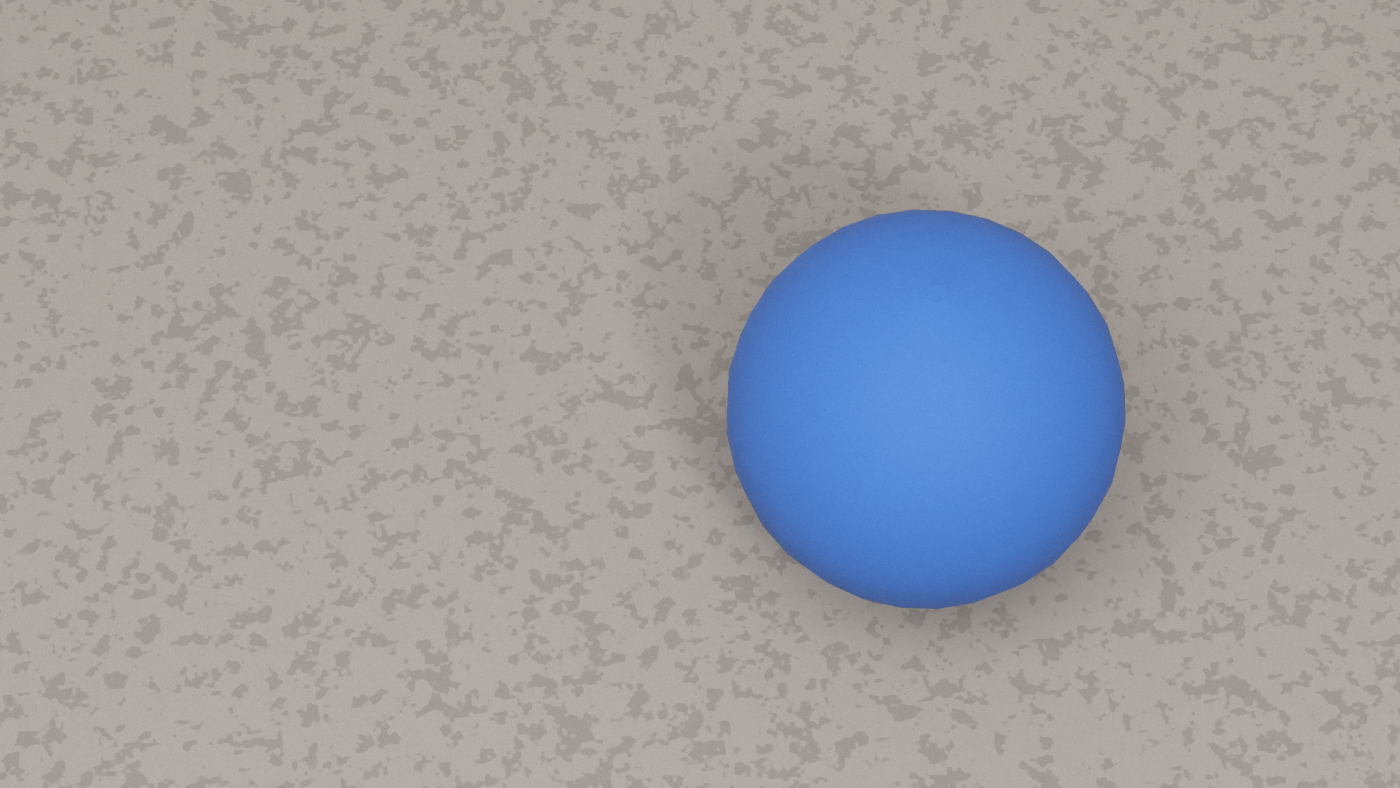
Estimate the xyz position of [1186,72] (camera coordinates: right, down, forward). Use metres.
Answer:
(0.078, -0.052, 0.614)

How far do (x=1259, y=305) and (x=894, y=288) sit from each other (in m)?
0.090

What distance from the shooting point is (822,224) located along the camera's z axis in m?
0.596

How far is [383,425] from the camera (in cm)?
57.5

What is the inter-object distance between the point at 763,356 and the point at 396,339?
7.8cm

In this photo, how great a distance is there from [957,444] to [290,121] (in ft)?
0.475

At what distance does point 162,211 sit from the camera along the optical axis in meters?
0.597

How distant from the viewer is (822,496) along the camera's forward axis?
0.522m

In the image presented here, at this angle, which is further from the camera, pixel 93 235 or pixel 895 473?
pixel 93 235

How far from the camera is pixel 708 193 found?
60.0 cm

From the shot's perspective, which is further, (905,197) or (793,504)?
(905,197)

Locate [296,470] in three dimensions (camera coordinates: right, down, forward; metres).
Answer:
(-0.060, 0.011, 0.571)

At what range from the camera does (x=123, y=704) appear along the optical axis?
548 mm

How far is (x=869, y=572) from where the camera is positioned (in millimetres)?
529

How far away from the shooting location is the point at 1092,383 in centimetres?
52.6

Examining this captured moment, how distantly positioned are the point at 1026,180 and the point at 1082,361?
0.082 m
